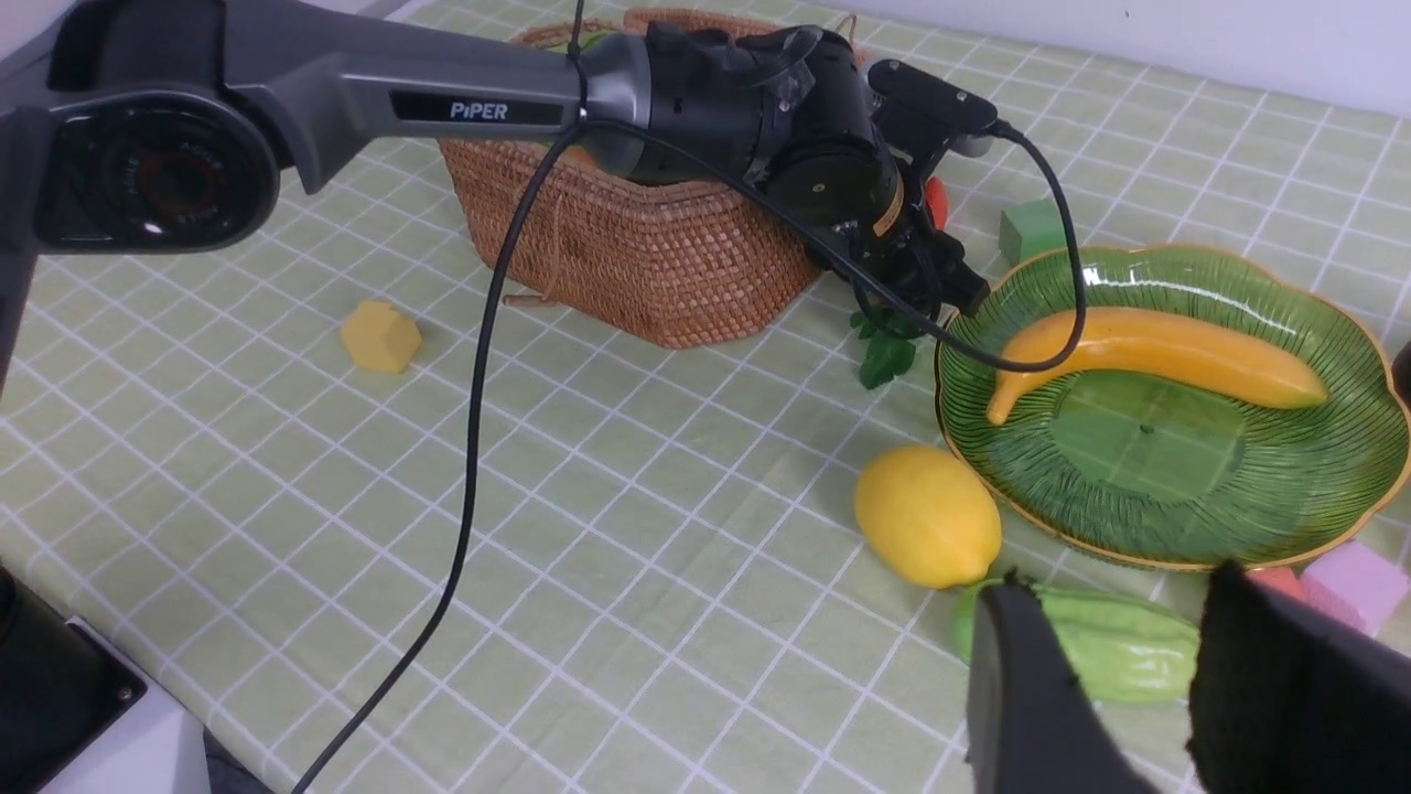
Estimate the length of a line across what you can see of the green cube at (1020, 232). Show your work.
Actual size ≈ 4.0 cm
Edge pixels: (999, 239), (1059, 221)
Apparent size = √((1059 - 999)² + (239 - 221)²) = 63 px
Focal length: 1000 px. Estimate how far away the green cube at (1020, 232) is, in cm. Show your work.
Distance = focal length · actual size / apparent size = 1000 · 4.0 / 63 = 63.5 cm
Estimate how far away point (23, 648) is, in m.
0.499
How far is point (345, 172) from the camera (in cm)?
89.8
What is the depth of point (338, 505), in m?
0.636
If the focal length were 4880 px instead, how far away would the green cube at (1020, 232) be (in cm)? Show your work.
Distance = focal length · actual size / apparent size = 4880 · 4.0 / 63 = 309.8 cm
